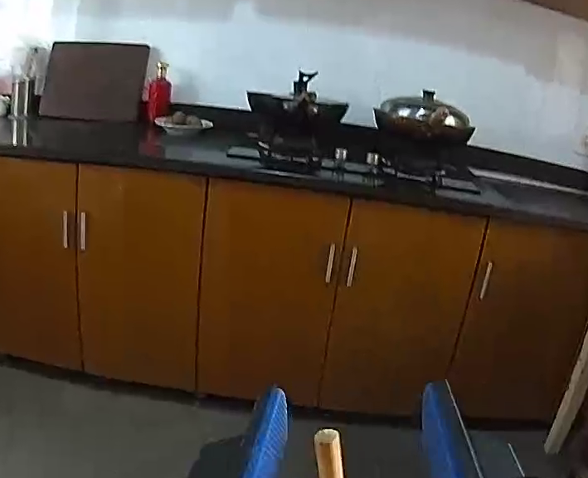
3D dist the point at (404, 280) to the point at (159, 29): 1.25 m
the point at (99, 251) distance from lens: 1.38 m
camera proximity the point at (159, 29) vs the point at (100, 367): the point at (100, 367)
the point at (486, 87) depth: 1.73 m
the point at (8, 193) observed depth: 1.34 m
spatial distance the point at (99, 251) to the point at (486, 87): 1.42 m
